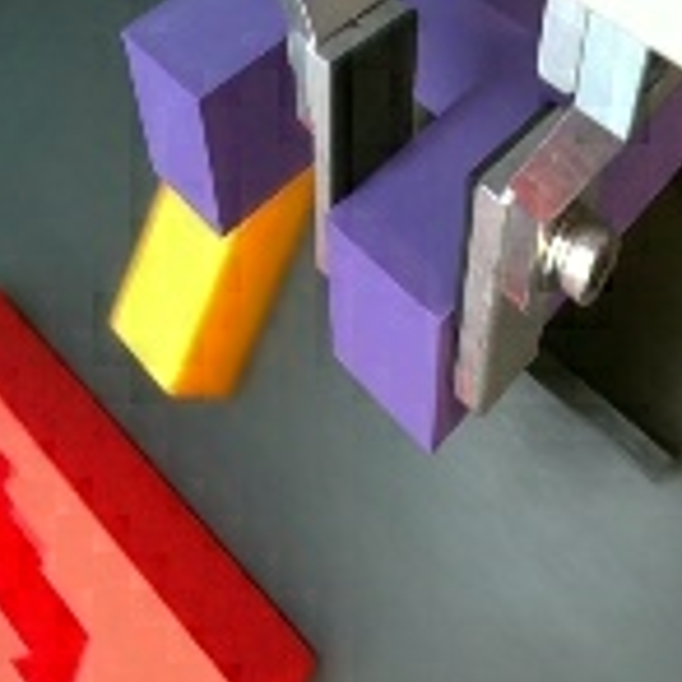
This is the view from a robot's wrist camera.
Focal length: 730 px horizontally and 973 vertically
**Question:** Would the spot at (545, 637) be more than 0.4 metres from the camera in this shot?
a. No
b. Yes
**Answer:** a

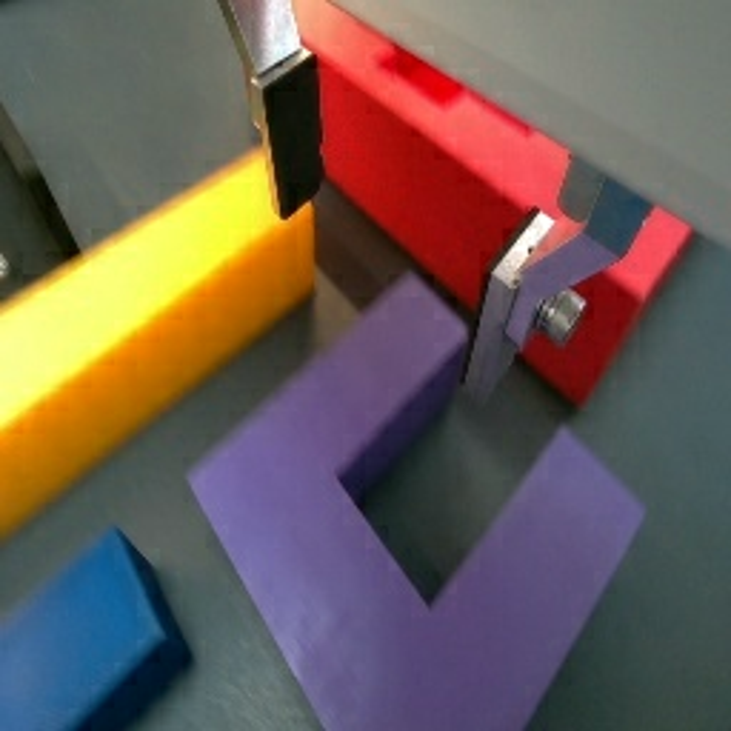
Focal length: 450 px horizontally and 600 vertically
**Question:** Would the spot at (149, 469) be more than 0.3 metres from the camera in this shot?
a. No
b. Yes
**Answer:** a

